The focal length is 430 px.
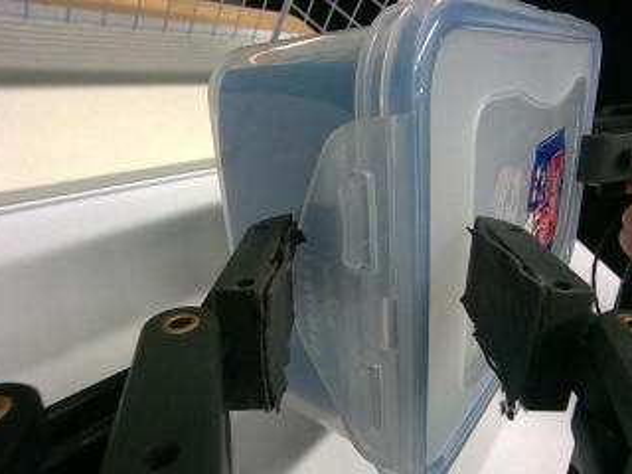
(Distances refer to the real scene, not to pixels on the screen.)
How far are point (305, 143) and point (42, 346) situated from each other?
14.8 cm

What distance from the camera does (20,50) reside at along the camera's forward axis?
281 mm

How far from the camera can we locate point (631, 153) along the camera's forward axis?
0.642 ft

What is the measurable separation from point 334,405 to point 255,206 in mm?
69

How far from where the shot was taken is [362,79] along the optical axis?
90mm

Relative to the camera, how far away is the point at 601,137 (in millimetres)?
195

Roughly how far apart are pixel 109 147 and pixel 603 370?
267 millimetres

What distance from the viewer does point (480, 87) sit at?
0.368 feet

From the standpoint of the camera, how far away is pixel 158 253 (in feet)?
0.78

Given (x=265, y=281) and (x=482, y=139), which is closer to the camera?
(x=265, y=281)

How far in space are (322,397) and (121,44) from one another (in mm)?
318

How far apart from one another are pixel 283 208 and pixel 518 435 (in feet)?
0.74

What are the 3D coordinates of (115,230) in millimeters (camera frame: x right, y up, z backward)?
(-107, 4, -237)

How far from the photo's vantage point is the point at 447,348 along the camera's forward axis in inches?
4.55

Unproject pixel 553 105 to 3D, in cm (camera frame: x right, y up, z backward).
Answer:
(10.6, 5.9, -18.4)

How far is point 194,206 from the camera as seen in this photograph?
27.3cm

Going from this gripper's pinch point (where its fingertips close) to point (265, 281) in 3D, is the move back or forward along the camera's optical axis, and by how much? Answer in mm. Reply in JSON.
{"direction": "back", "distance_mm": 32}

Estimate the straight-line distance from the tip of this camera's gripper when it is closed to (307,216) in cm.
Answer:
2.3

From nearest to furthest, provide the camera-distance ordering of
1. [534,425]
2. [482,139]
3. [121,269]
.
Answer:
[482,139], [121,269], [534,425]

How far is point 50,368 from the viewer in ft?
0.59

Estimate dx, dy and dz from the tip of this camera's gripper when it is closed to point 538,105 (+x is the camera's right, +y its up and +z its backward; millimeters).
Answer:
(74, 61, -56)

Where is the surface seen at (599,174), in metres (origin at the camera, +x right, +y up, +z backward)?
(0.138, 0.030, -0.198)

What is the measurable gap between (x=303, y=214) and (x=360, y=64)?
4.4 centimetres

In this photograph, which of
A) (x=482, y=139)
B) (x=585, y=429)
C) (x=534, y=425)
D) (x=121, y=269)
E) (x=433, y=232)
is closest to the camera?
(x=585, y=429)

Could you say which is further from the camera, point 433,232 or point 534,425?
point 534,425

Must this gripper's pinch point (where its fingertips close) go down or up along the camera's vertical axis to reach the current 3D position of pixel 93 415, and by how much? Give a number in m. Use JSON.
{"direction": "down", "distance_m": 0.019}
